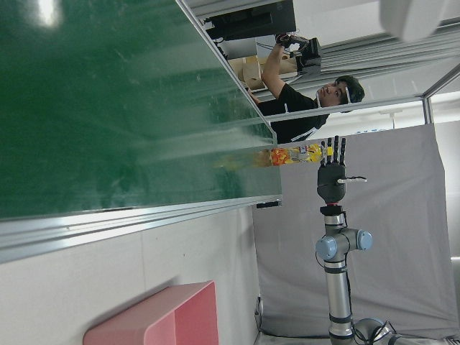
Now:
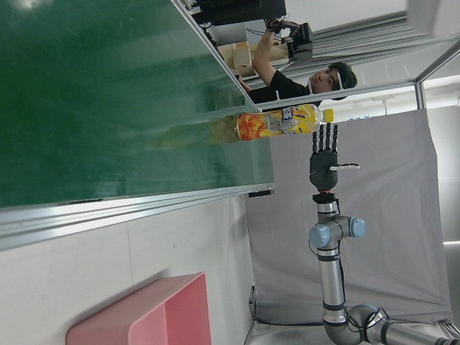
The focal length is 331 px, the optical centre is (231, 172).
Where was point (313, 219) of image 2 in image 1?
[320, 231]
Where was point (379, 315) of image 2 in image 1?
[386, 329]
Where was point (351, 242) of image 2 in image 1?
[358, 255]
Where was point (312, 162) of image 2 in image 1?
[319, 175]
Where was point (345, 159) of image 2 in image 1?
[352, 172]
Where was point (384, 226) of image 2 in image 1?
[392, 239]
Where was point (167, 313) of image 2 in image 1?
[177, 320]
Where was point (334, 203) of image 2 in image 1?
[341, 215]
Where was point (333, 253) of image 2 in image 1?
[340, 265]
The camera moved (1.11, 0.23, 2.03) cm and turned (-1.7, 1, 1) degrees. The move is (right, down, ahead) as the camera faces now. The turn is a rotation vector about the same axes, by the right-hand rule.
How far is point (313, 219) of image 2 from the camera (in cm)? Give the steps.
In image 1: (320, 231)
Lens distortion: small
With the camera's turn undone = (320, 231) rotated by (1.7, -1, -1) degrees = (314, 219)
Disparity in x = 314 − 313 = 1 px, too small to triangulate
Estimated depth ≈ 172.6 cm
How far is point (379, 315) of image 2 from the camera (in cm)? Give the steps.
In image 1: (386, 329)
Lens distortion: small
With the camera's turn undone = (386, 329) rotated by (1.7, -1, -1) degrees = (380, 313)
Disparity in y = 313 − 315 = -2 px, too small to triangulate
Estimated depth ≈ 124.8 cm
